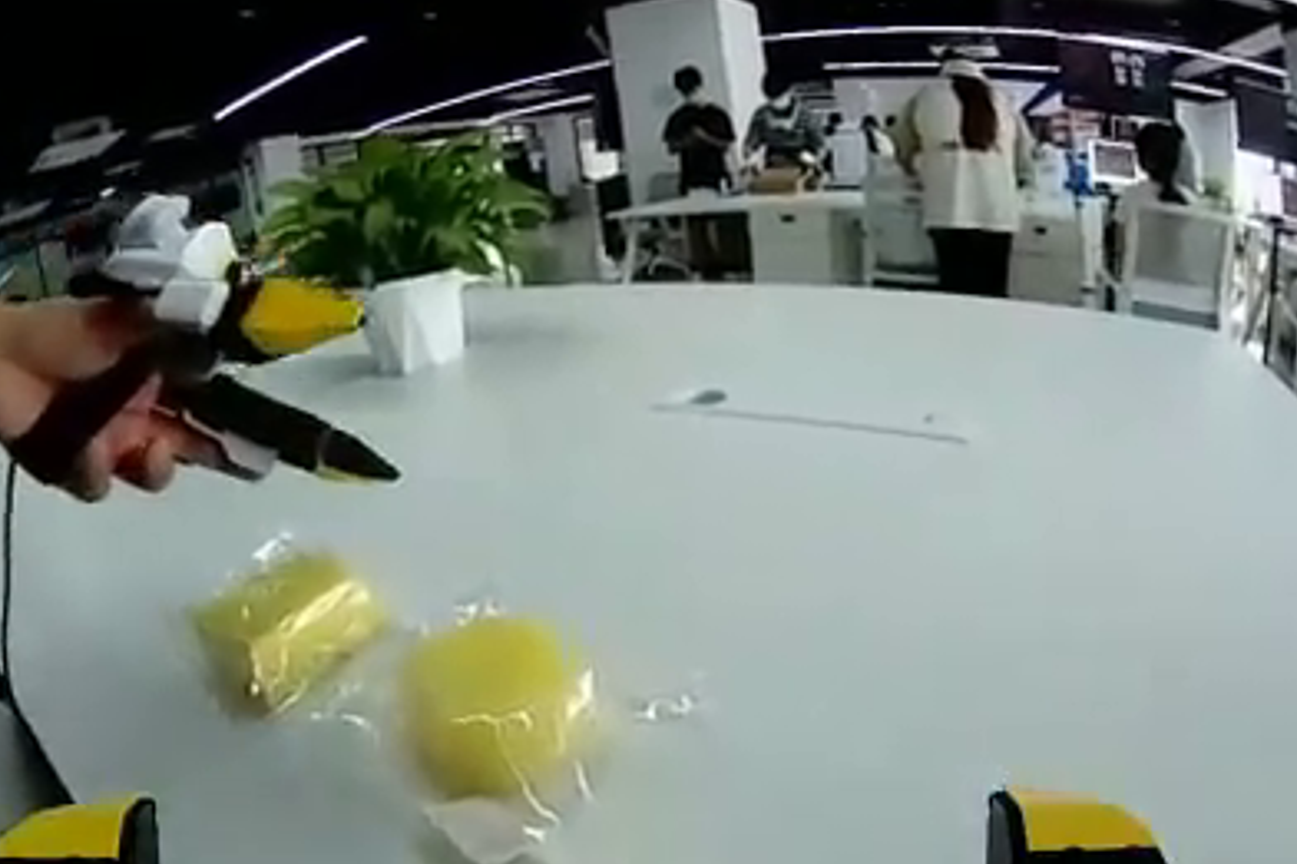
Input: With view-space z negative in front of the camera, would the round yellow block at (497,710) or the potted plant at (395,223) have a z of smaller magnitude? Answer the potted plant or the round yellow block at (497,710).
Output: the round yellow block
Input: Poking the potted plant so it moves toward the image's vertical centre line: right or left side?
Output: left
Input: Would you be wrong to say the potted plant is in neither the centre nor the left of the picture?
Output: yes
Input: Assuming the round yellow block at (497,710) and the potted plant were identical in real size, which would cover more pixels, the potted plant or the round yellow block at (497,710)?
Output: the round yellow block
